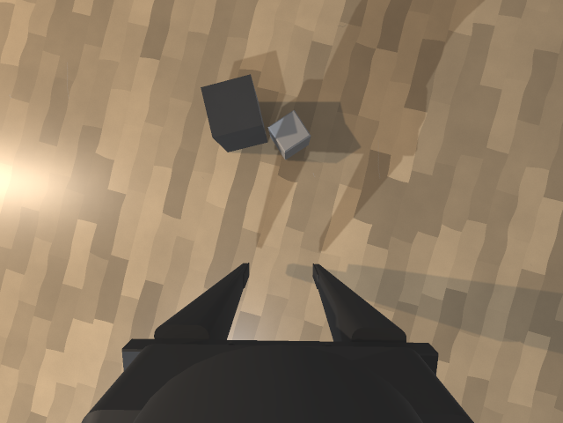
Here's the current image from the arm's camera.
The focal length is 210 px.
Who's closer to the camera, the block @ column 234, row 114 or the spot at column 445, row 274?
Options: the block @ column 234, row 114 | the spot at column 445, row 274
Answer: the block @ column 234, row 114
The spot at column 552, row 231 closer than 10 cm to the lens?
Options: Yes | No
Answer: No
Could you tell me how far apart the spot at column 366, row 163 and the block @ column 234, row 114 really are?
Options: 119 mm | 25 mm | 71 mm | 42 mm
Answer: 119 mm
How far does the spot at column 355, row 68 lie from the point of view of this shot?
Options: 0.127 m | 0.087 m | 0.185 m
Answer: 0.185 m
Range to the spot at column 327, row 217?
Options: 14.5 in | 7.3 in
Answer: 7.3 in
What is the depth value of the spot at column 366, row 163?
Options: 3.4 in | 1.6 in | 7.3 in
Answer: 7.3 in
